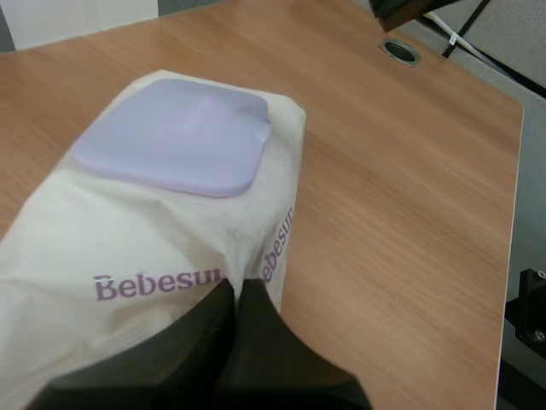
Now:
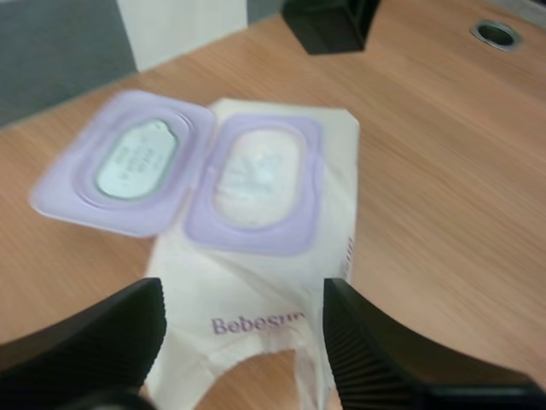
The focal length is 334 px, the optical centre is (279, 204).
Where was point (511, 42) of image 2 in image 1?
[413, 59]
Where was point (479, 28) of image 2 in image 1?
[386, 45]
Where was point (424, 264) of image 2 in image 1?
[358, 263]
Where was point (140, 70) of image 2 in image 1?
[19, 49]
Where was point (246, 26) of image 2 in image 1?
[157, 17]
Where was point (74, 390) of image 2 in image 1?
on the gripper
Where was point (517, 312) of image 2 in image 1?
[447, 304]
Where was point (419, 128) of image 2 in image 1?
[342, 129]
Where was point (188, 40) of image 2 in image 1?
[84, 21]
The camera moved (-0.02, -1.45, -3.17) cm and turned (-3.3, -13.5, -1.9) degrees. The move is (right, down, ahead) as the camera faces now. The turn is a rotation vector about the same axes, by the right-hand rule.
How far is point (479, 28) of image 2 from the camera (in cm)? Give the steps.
In image 1: (386, 45)
Lens distortion: small
Without the rotation = (386, 45) rotated by (3.3, 13.5, 1.9) degrees = (494, 5)
Parallax in y = 5 - 28 = -23 px
Pixels from centre = 5 - 204 = -199 px
Depth = (focal length * move down - pixels from centre * move ahead) / parallax = (334 * (-1.45) - (-199) * (-3.17)) / (-23) = (-484.3 - 630.83) / (-23) = -1115.13 / (-23) = 48.5 cm
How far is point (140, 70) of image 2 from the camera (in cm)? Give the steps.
In image 1: (19, 49)
Lens distortion: small
Without the rotation = (19, 49) rotated by (3.3, 13.5, 1.9) degrees = (127, 41)
Parallax in y = 41 - 70 = -29 px
Pixels from centre = 41 - 204 = -163 px
Depth = (focal length * move down - pixels from centre * move ahead) / parallax = (334 * (-1.45) - (-163) * (-3.17)) / (-29) = (-484.3 - 516.71) / (-29) = -1001.01 / (-29) = 34.5 cm
